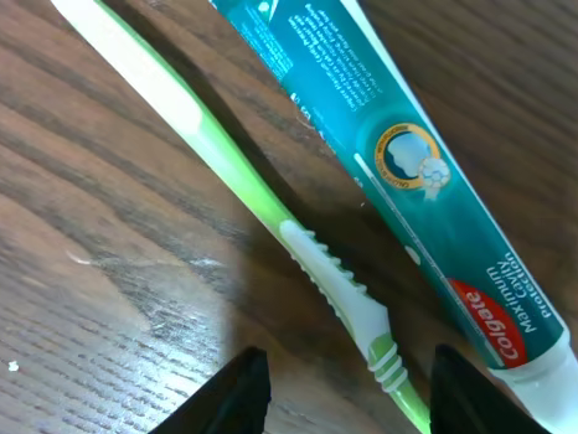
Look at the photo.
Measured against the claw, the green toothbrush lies left.
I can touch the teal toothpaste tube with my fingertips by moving 1 centimeter left, 7 centimeters up and 4 centimeters forward.
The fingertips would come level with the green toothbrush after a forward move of 4 centimeters.
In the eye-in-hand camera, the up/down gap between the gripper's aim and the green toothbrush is 7 centimeters up.
